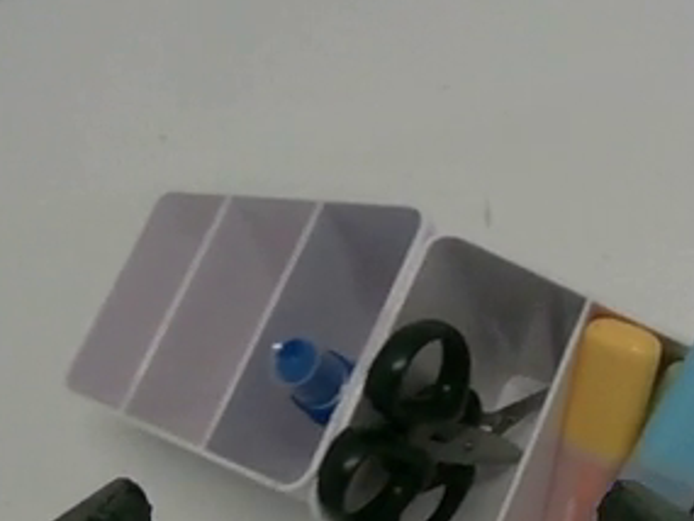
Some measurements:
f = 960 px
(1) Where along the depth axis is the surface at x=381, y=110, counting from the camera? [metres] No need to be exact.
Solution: 0.47 metres.
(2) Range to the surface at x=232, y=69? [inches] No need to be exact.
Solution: 20 inches.
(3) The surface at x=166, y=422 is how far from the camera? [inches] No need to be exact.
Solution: 14 inches.
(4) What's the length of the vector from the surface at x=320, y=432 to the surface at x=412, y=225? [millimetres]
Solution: 84 millimetres.
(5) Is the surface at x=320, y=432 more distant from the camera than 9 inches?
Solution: Yes.
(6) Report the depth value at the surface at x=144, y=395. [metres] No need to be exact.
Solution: 0.35 metres.
